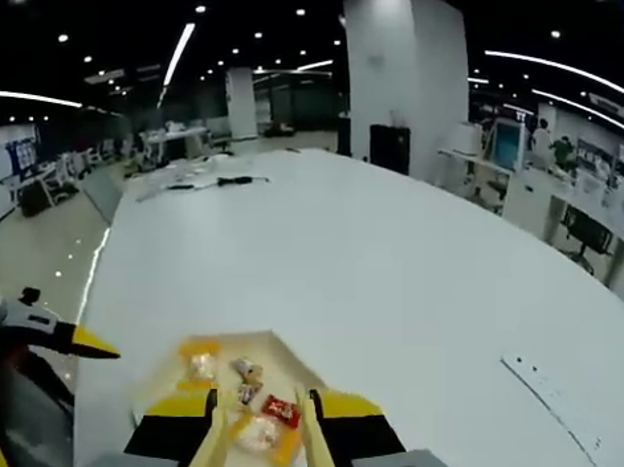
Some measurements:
When the surface at (297,359) and the surface at (497,225) are compared by distance to the camera, the closer is the surface at (297,359).
The estimated depth of the surface at (488,152) from the camera is 2046 mm.
From where the picture was taken, the surface at (241,459) is about 202 mm away.
Taking depth into account, the surface at (488,152) and the surface at (497,225) are 1737 mm apart.
The surface at (45,414) is at a depth of 166 mm.
